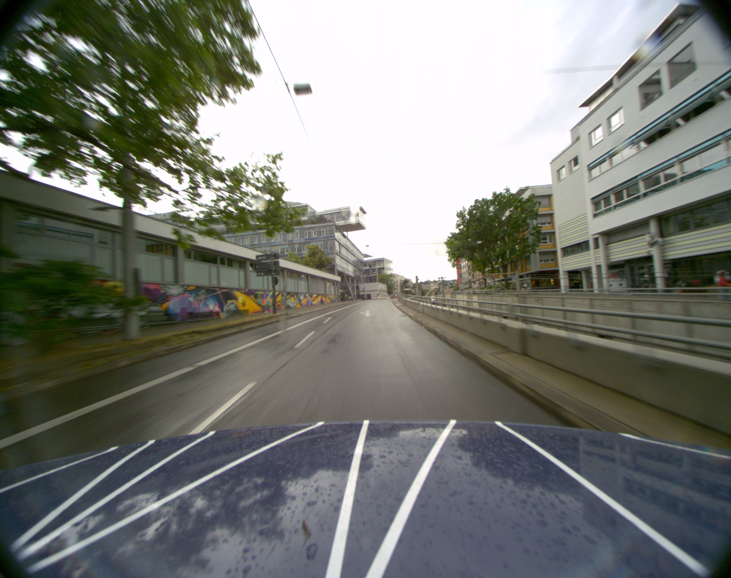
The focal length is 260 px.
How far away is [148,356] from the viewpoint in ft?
23.0

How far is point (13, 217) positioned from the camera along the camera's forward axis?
29.7ft

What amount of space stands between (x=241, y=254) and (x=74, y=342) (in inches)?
587

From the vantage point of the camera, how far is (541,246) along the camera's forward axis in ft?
148

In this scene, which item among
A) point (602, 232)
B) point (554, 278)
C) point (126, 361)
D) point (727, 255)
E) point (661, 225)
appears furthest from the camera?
point (554, 278)

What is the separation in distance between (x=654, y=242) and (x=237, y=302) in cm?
3261

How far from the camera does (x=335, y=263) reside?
6205cm

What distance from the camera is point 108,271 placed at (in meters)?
12.0

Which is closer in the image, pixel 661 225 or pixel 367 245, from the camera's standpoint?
pixel 661 225

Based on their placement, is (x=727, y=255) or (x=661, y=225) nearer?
(x=727, y=255)

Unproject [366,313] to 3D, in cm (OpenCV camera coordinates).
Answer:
(-4, 159, 1930)

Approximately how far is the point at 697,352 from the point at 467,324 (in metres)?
8.39

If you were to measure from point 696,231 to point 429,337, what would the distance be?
23059 millimetres

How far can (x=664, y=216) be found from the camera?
19717 mm

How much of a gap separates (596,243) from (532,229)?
48.1 ft

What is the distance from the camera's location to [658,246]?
19.9m

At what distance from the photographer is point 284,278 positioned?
2767 centimetres

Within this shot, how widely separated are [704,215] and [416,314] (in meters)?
22.3

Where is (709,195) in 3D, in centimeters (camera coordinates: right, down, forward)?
(2146, -604, 1606)

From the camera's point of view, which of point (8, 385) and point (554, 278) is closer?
point (8, 385)

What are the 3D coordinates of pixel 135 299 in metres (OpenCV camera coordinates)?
(-7.16, 0.23, 7.94)

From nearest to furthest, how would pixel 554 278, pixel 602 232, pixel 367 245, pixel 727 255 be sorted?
pixel 727 255 → pixel 602 232 → pixel 367 245 → pixel 554 278

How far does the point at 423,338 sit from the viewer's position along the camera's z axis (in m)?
8.81
